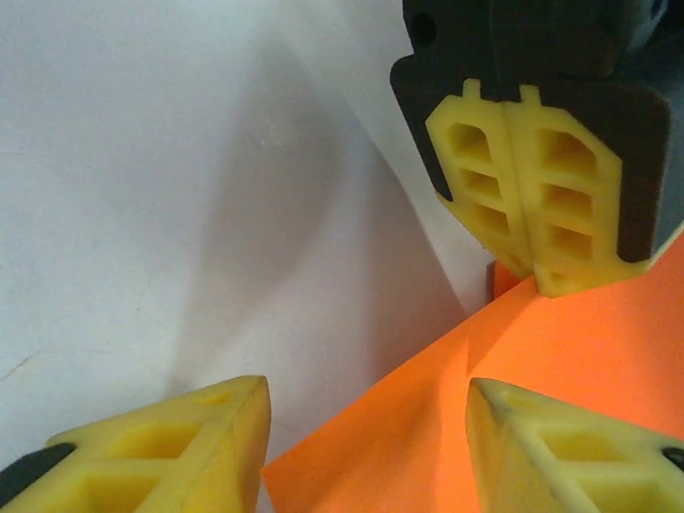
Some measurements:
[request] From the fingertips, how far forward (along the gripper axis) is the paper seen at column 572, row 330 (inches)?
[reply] 1.8 inches more.
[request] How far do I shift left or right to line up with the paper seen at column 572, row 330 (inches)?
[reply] That's 2.6 inches right.
